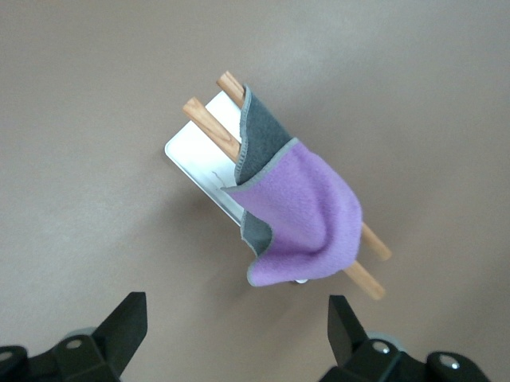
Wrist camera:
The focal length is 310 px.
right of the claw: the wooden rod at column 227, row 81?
No.
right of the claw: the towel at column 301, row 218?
Yes.
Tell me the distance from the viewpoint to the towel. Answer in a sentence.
In this image, the depth of the towel is roughly 26 cm.
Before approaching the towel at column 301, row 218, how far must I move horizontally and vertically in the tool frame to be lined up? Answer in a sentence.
The sideways and vertical offset from the gripper's axis to the towel at column 301, row 218 is 5 cm to the right and 3 cm up.
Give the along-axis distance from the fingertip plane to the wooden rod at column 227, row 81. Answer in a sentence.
The forward offset of the wooden rod at column 227, row 81 from the gripper's fingertips along the gripper's axis is 11 cm.
